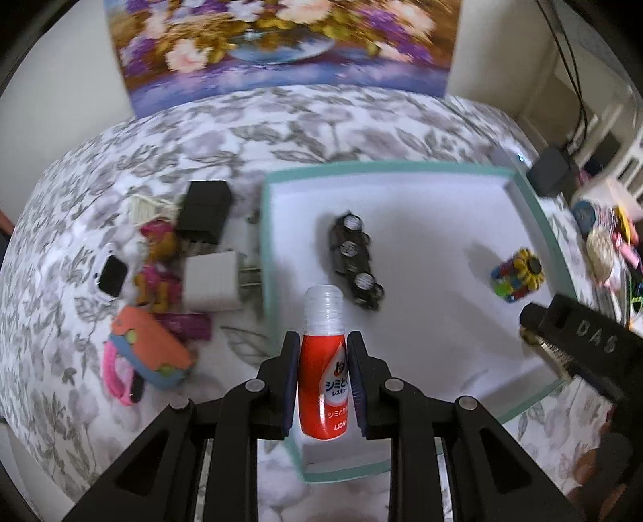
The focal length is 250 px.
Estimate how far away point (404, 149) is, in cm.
24.8
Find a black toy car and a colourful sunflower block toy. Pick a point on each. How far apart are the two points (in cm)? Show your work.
Black toy car: at (356, 260), depth ≈ 16.0 cm
Colourful sunflower block toy: at (519, 277), depth ≈ 14.9 cm
Difference across the image ≈ 13.4 cm
Depth difference = 16.0 - 14.9 = 1.1 cm
Straight-line distance = √(difference across the image² + depth difference²) = √(13.4² + 1.1²) = 13.4 cm
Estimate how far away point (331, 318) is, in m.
0.110
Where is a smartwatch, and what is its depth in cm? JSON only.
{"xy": [110, 275], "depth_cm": 16.9}
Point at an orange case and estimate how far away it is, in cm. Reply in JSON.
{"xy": [151, 354], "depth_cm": 13.8}
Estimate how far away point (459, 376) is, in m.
0.156
